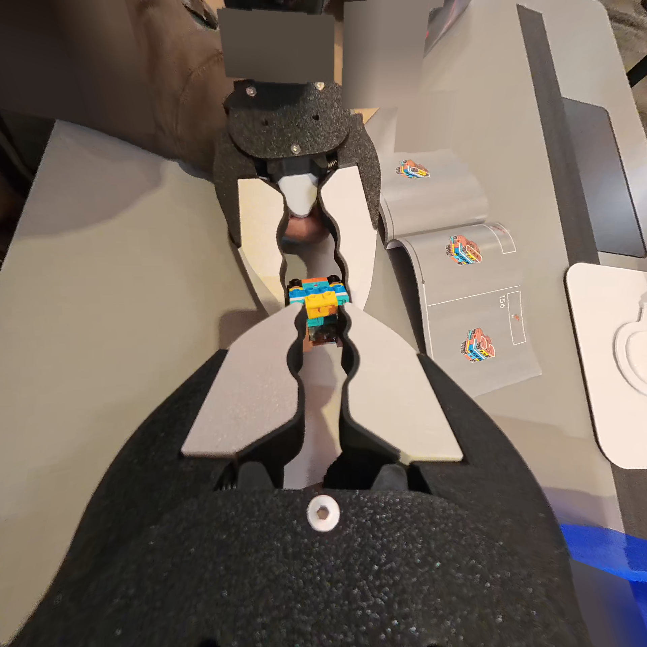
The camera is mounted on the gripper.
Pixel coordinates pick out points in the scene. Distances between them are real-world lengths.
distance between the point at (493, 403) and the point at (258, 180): 28.5 cm
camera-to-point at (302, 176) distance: 18.1 cm
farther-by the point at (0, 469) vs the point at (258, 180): 2.8 cm
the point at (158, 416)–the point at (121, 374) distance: 18.8 cm
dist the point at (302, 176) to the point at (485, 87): 39.0 cm
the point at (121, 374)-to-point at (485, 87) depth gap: 16.4 cm
